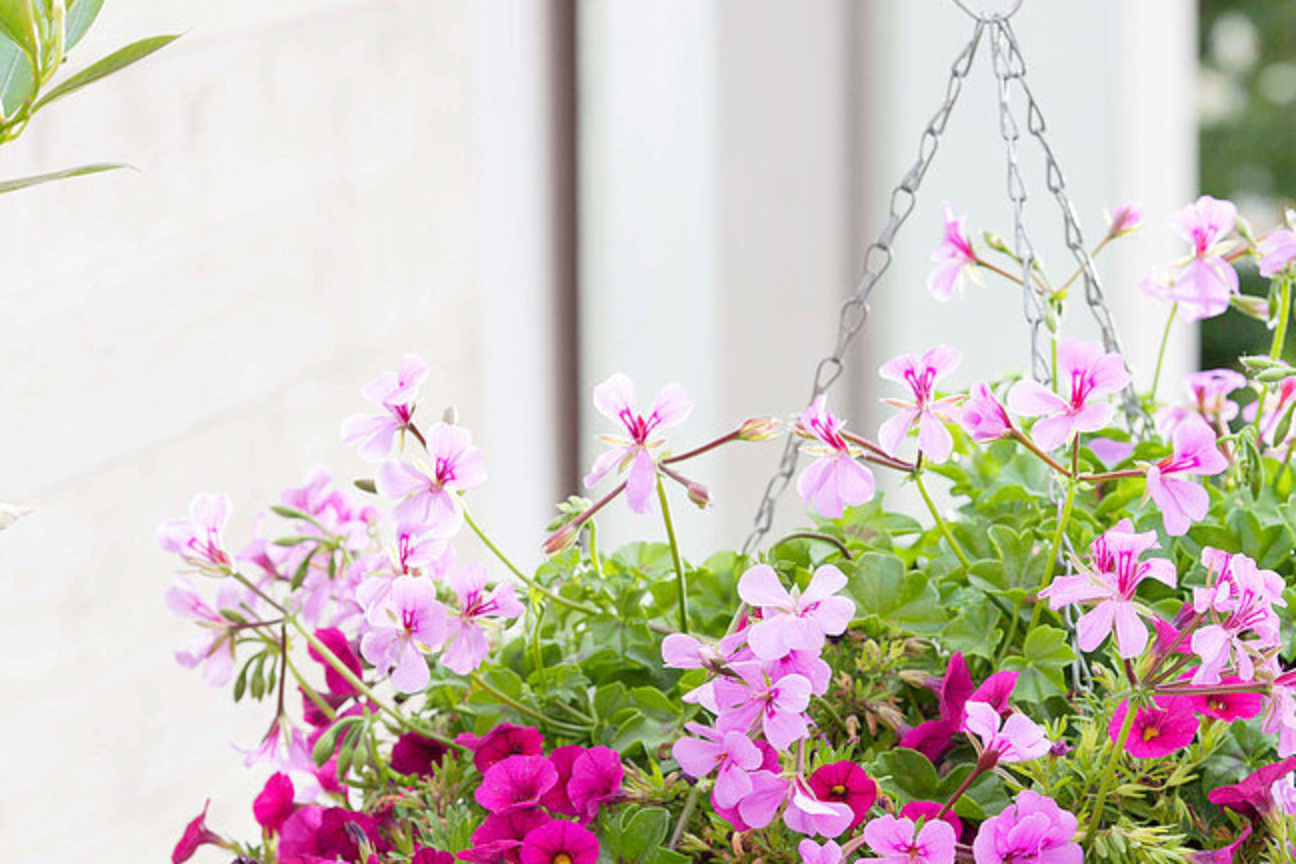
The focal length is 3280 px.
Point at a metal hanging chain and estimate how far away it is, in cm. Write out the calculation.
Location: (867, 279)
Edge pixels: (753, 549), (987, 19)
Size in pixels = sqrt((987 - 753)**2 + (549 - 19)**2) = 579 px
True size ~ 21.7 cm
Depth = focal length * true size / size in pixels = 3280 * 21.7 / 579 = 122.9 cm
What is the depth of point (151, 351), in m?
1.50
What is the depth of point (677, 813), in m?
1.08
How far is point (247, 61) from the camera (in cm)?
158.5
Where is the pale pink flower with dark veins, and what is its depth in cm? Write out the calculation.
Location: (637, 437)
Edge pixels: (631, 509), (633, 381)
Size in pixels = sqrt((633 - 631)**2 + (509 - 381)**2) = 128 px
True size ~ 4.2 cm
Depth = focal length * true size / size in pixels = 3280 * 4.2 / 128 = 107.6 cm
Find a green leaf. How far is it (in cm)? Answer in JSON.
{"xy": [37, 181], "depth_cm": 94.3}
